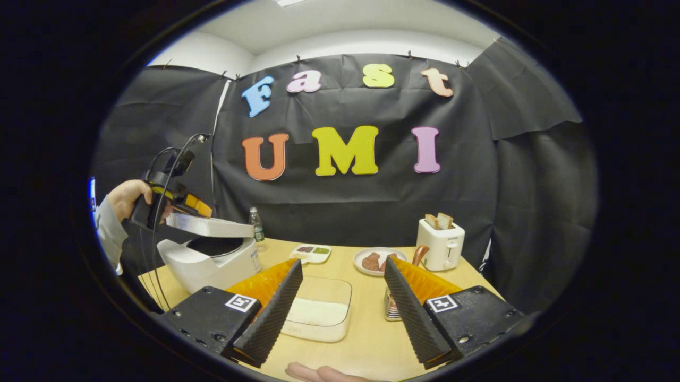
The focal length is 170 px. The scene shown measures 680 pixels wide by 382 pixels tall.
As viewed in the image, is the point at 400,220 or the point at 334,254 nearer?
the point at 334,254

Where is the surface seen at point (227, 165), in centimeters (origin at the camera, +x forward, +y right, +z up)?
(88.3, -71.8, 20.7)

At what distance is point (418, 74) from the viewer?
798 mm

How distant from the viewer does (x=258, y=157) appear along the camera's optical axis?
35.78 inches

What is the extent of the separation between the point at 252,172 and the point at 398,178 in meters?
0.839

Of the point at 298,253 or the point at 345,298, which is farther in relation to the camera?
the point at 298,253

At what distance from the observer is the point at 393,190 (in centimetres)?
90.8

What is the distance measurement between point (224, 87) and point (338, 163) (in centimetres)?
105.6

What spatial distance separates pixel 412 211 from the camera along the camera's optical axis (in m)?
0.895

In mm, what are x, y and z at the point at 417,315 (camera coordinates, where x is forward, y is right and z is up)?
(61, 40, -72)

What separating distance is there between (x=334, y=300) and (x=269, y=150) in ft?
2.970

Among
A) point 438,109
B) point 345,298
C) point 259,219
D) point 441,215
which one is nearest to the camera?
point 345,298

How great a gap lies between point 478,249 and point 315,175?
1.168m

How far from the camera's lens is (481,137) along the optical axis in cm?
75.6

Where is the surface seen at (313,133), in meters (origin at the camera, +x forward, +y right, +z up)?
(0.903, -0.159, 0.386)

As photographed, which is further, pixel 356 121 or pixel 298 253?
pixel 356 121

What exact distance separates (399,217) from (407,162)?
0.354m

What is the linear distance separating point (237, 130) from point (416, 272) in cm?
119.2

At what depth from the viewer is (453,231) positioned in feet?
1.498

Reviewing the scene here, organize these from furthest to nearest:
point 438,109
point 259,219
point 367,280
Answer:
1. point 438,109
2. point 259,219
3. point 367,280

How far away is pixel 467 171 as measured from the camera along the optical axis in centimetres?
80.5

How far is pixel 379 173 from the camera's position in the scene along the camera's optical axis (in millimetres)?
913

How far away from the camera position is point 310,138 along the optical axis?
2.978 feet
